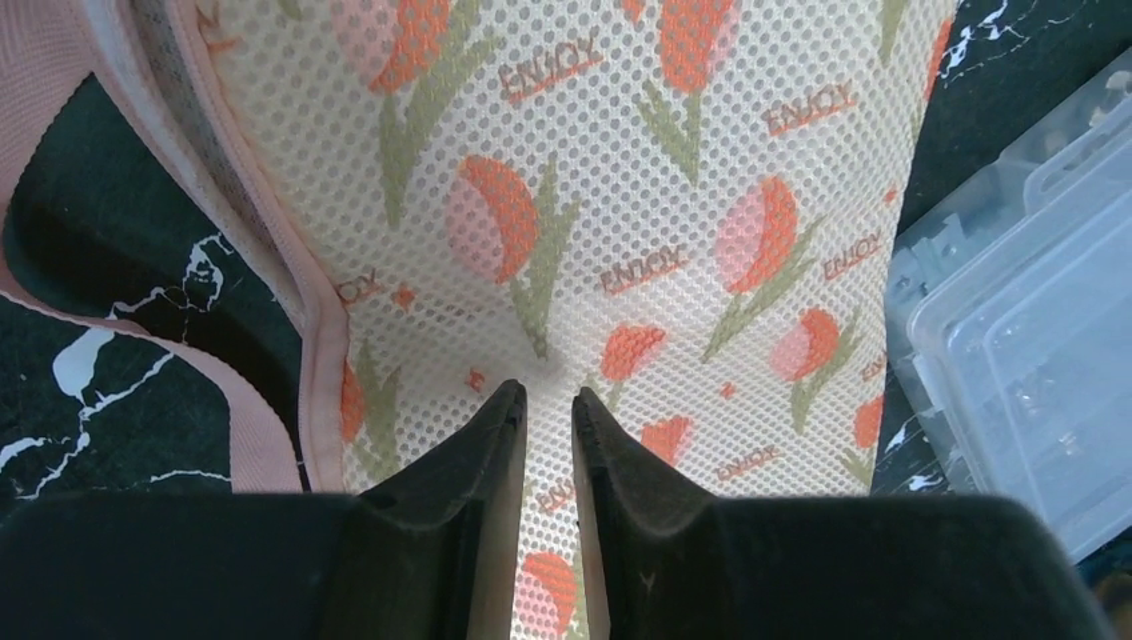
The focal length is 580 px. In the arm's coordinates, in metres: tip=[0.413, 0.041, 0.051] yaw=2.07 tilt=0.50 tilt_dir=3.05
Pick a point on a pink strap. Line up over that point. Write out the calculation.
Pink strap: at (48, 59)
Where the gripper would land: (538, 378)
Gap right in the image ≈ -0.095 m
Gap up in the image ≈ 0.079 m
Image right, in the arm's axes = (cos(yaw), sin(yaw)) = (cos(2.07), sin(2.07)) = (-0.479, 0.878)
Image up, in the arm's axes = (-sin(yaw), cos(yaw)) = (-0.878, -0.479)
Move = gap right × image right + gap up × image up = -0.095 × (-0.479, 0.878) + 0.079 × (-0.878, -0.479) = (-0.024, -0.121) m
Goal = tip + move = (0.413, 0.041) + (-0.024, -0.121) = (0.389, -0.080) m
Length of the move = √((-0.024)² + (-0.121)²) = 0.123 m
Lined up before moving (within 0.02 m)? 0.123 ≥ 0.02, so no
